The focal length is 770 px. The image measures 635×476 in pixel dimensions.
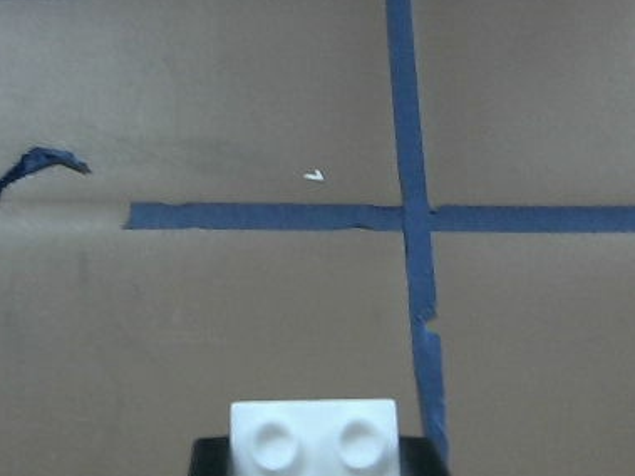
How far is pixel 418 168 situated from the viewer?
0.958ft

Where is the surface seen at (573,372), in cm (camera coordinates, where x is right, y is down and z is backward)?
(8.8, 4.6, -27.7)

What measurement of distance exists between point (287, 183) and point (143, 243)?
0.187 feet

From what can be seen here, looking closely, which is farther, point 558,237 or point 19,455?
point 558,237

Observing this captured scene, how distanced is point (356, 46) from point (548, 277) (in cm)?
11.4

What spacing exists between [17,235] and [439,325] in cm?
15.3

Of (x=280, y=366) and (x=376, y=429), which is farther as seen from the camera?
(x=280, y=366)

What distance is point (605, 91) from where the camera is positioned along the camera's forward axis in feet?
1.01

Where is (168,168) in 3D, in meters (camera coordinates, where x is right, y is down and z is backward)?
(-0.055, -0.026, -0.283)

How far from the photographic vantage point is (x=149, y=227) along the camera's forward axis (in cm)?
27.6

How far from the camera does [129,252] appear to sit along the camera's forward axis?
10.75 inches

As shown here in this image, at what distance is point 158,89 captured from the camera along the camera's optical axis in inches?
11.43

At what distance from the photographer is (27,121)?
11.10 inches

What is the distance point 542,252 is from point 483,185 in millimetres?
32

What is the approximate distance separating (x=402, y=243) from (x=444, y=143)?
4.3cm

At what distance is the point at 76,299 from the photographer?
0.27 m

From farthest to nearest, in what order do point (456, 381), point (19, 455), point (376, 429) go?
point (456, 381) > point (19, 455) > point (376, 429)

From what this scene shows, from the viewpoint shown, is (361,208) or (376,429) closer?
(376,429)

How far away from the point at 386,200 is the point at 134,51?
0.11 metres

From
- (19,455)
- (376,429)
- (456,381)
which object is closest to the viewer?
(376,429)

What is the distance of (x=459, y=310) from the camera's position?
0.28m

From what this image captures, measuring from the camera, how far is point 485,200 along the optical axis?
11.46 inches

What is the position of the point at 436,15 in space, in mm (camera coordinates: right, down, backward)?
(48, -89, -310)
